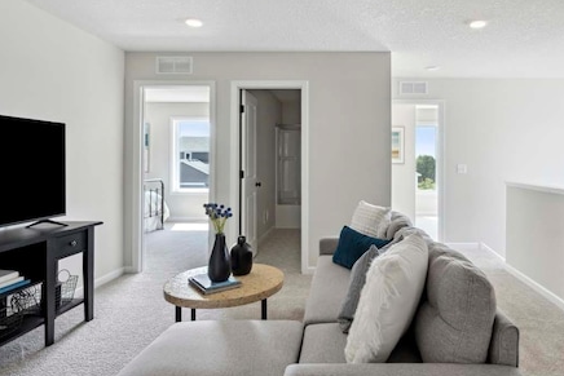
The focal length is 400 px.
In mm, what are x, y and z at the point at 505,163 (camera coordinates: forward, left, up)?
(5386, -3172, 348)

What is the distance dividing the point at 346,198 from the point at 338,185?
0.16 metres

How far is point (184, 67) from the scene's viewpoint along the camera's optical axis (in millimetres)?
4490

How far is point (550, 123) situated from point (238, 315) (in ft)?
16.2

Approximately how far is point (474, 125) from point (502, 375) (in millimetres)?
4894

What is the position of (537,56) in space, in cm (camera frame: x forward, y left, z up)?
(414, -287, 148)

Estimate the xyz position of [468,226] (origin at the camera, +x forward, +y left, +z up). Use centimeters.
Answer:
(550, -266, -55)

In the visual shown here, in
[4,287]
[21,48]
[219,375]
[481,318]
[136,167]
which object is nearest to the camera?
[481,318]

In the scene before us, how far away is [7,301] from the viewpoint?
292 centimetres

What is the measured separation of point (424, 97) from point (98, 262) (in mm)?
4477

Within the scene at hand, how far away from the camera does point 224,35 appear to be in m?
3.83

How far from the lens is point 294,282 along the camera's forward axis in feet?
13.5

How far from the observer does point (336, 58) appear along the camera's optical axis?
4247mm

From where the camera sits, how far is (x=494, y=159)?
540 centimetres

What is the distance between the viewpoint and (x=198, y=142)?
8.28 meters

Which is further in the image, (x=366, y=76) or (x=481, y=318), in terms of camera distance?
(x=366, y=76)

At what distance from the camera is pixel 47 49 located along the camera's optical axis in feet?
11.3

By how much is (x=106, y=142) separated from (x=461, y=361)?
3.91m

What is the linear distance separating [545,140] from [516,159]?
0.49 metres

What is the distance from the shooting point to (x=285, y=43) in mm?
4000

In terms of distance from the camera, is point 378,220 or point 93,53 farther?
point 93,53

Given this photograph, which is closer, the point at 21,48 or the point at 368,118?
the point at 21,48

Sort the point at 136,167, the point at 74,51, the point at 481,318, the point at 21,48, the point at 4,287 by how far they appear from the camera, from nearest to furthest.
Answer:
the point at 481,318, the point at 4,287, the point at 21,48, the point at 74,51, the point at 136,167
